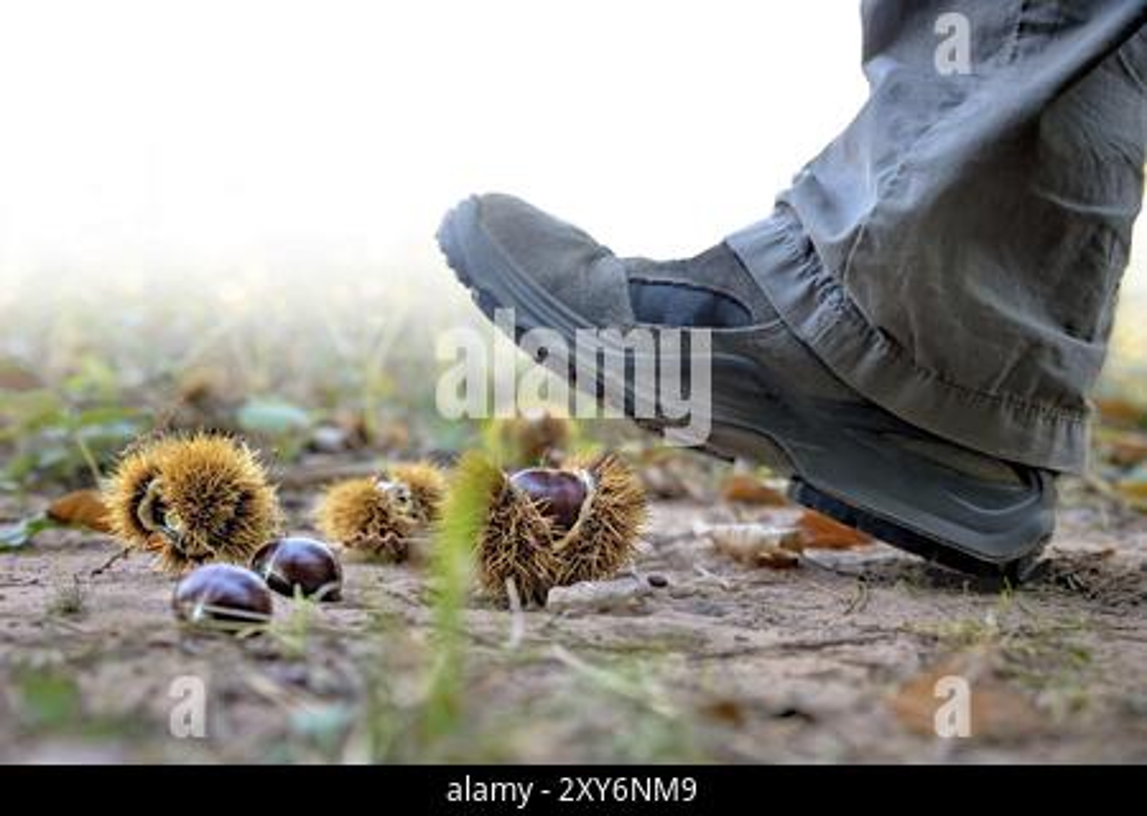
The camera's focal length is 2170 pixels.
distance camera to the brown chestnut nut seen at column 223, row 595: 80.3 centimeters
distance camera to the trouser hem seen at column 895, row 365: 93.7 centimeters
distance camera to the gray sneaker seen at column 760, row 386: 97.3 centimeters
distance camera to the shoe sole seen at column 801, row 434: 96.6 centimeters
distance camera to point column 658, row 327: 98.3 centimeters
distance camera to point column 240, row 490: 93.1 centimeters
